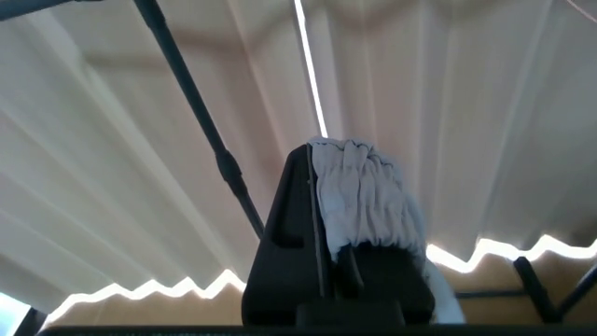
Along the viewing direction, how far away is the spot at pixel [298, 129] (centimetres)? 68.3 cm
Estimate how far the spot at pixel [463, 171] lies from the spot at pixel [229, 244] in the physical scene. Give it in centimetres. 73.7 cm
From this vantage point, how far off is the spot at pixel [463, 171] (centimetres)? 76.3 cm
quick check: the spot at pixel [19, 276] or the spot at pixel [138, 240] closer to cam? the spot at pixel [138, 240]
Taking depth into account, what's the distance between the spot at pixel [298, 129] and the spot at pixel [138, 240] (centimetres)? 70.2 cm
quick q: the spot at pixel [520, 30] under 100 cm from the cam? yes
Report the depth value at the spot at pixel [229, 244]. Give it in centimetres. 101.5 cm
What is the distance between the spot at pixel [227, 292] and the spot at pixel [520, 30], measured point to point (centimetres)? 120.3 cm
